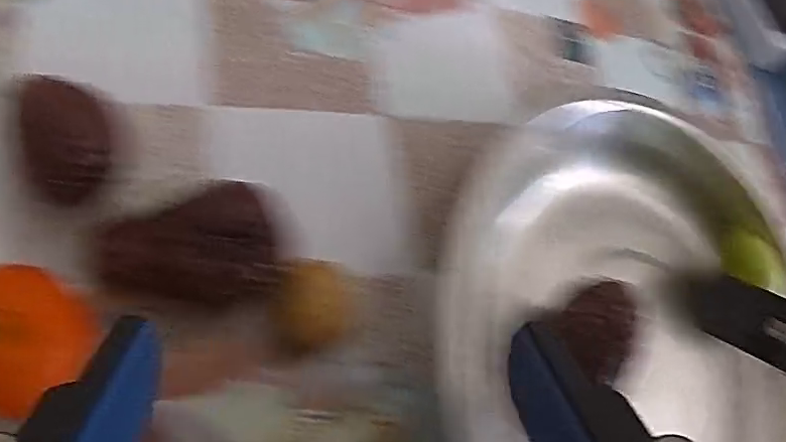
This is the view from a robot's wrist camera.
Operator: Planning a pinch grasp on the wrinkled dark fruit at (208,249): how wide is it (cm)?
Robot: 2.8cm
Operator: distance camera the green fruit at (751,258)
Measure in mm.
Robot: 237mm
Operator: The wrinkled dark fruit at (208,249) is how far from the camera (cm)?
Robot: 15.9cm
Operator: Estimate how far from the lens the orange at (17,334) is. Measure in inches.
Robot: 5.0in
